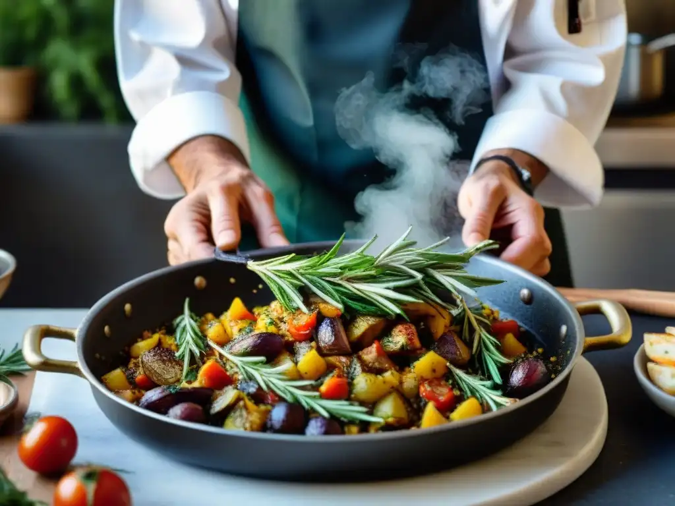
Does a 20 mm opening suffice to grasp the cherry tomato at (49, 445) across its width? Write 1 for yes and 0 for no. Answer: 0
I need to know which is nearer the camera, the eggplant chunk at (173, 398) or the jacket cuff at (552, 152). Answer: the eggplant chunk
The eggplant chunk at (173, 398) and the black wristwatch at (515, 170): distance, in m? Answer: 0.438 m
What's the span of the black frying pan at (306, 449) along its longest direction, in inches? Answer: 15.2 in
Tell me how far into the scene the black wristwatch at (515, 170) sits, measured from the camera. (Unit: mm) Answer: 1068 mm
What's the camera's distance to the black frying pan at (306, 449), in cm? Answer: 70.7 cm
